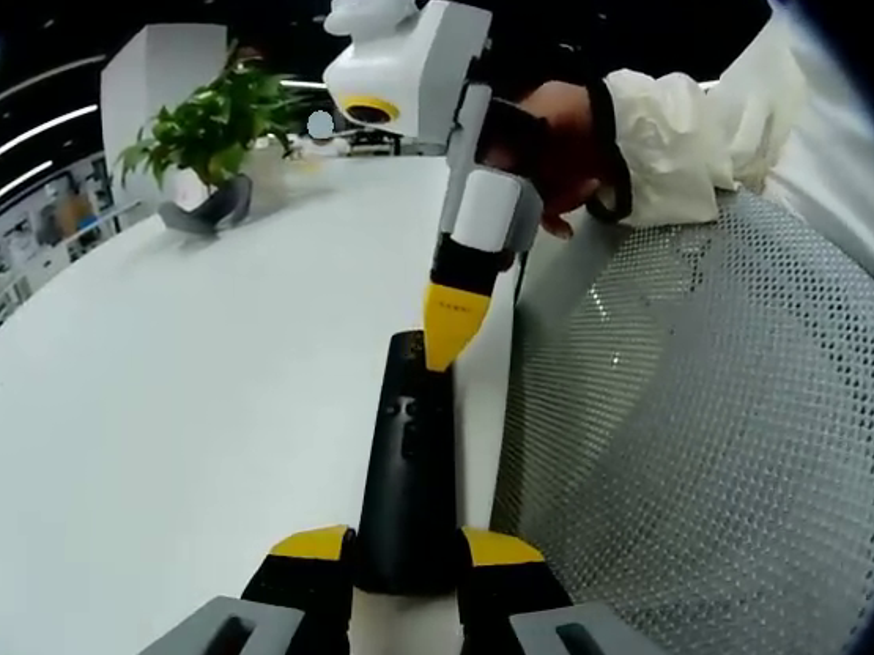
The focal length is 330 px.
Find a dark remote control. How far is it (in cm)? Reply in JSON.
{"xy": [403, 543], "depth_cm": 10.4}
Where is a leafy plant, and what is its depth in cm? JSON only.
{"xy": [208, 134], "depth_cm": 39.5}
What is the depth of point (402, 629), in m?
0.095
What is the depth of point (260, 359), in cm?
21.2
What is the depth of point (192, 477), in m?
0.141
